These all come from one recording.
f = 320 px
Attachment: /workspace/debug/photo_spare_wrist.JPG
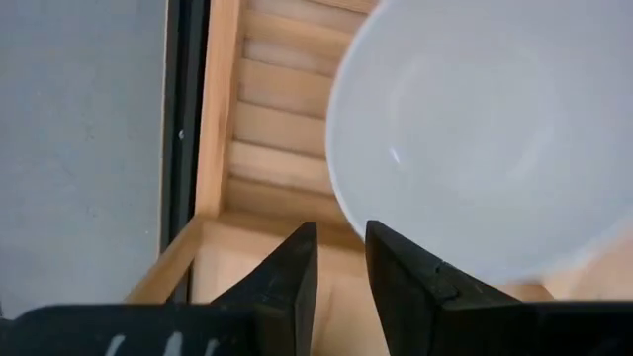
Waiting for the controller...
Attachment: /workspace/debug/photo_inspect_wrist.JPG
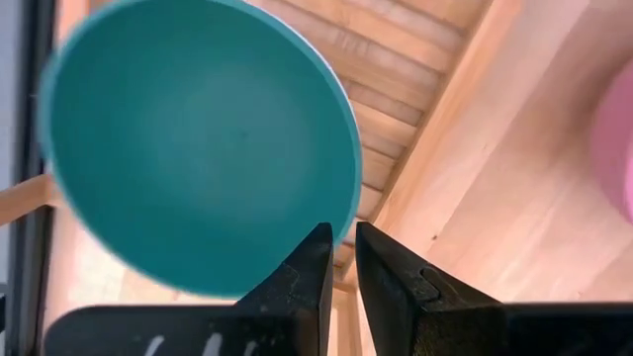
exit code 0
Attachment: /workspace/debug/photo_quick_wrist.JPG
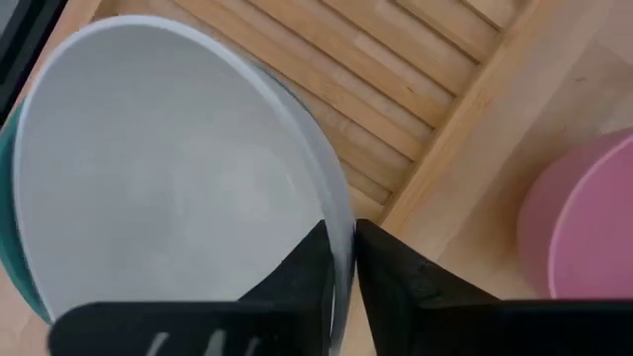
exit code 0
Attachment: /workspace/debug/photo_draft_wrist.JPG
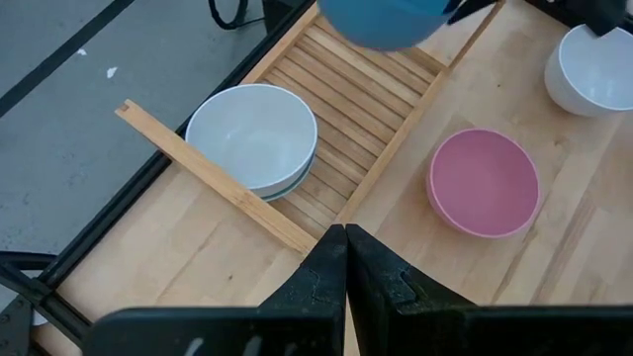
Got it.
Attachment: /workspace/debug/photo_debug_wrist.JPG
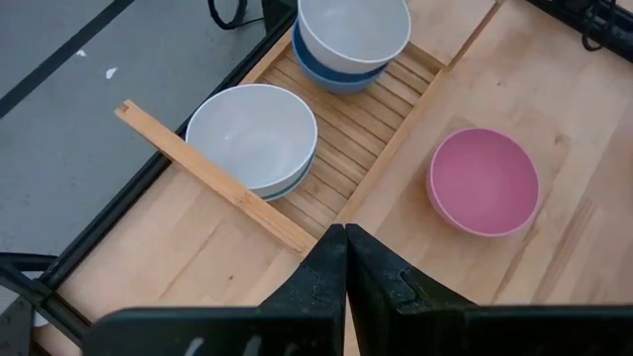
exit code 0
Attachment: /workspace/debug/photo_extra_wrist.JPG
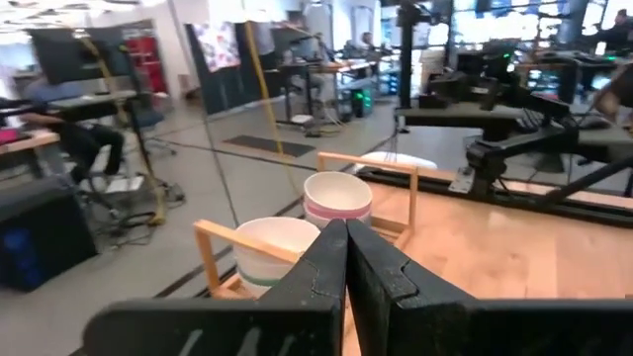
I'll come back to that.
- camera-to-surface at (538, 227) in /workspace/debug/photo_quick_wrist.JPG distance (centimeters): 19
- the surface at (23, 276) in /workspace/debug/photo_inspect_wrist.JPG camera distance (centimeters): 28
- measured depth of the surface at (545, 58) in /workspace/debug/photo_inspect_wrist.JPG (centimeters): 21
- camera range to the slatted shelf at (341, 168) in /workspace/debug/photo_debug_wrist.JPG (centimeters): 48
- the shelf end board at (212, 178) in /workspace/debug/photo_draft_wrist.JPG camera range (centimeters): 30
